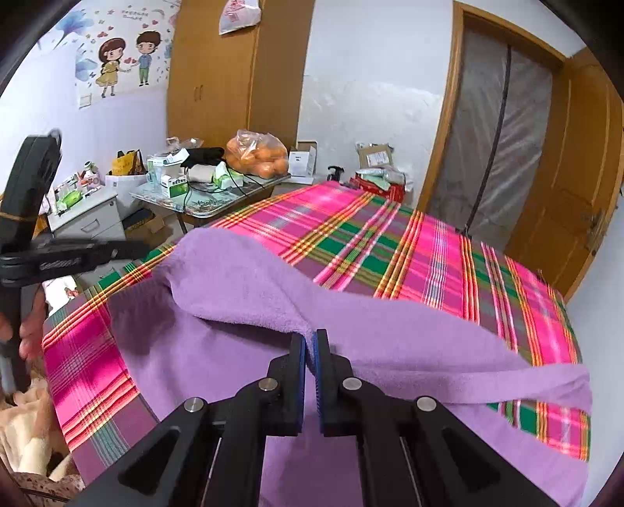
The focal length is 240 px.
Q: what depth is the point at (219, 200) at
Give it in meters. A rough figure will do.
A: 0.78
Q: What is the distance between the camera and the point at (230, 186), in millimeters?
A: 863
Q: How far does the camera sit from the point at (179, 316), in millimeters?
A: 212
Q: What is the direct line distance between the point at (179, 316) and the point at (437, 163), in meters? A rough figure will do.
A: 1.55
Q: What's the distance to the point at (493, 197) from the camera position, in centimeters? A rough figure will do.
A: 134
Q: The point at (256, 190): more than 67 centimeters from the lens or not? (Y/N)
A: Y.
